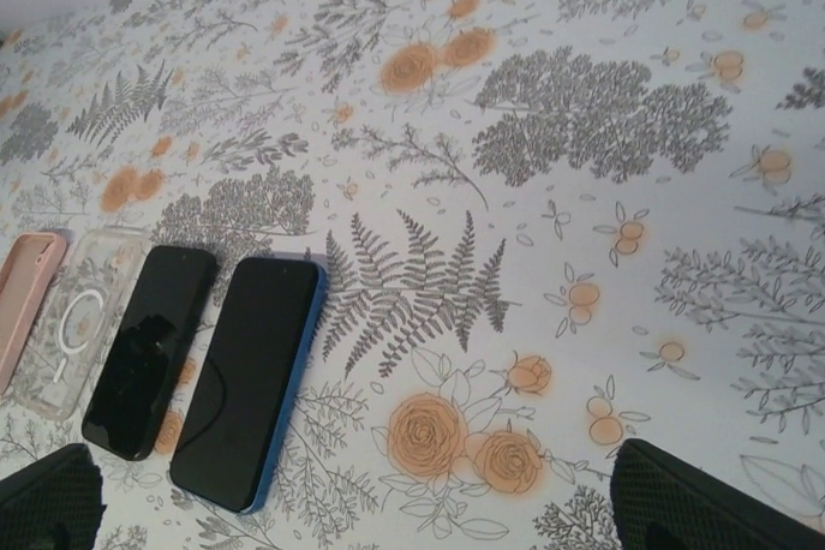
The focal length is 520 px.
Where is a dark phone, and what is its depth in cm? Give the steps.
Position in the image: (245, 380)
Endpoints: (211, 502), (291, 258)
Span in the image = sqrt((291 - 211)^2 + (502 - 258)^2) = 257 px
Actual span ≈ 14.6 cm
Depth = focal length * actual span / span in the image = 520 * 14.6 / 257 = 29.5 cm
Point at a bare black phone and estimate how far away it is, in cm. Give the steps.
Position in the image: (150, 348)
Endpoints: (111, 452), (185, 248)
Span in the image = sqrt((185 - 111)^2 + (452 - 248)^2) = 217 px
Actual span ≈ 14.6 cm
Depth = focal length * actual span / span in the image = 520 * 14.6 / 217 = 35.0 cm
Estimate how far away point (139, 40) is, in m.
0.55
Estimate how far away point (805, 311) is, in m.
0.20
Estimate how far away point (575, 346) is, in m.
0.23
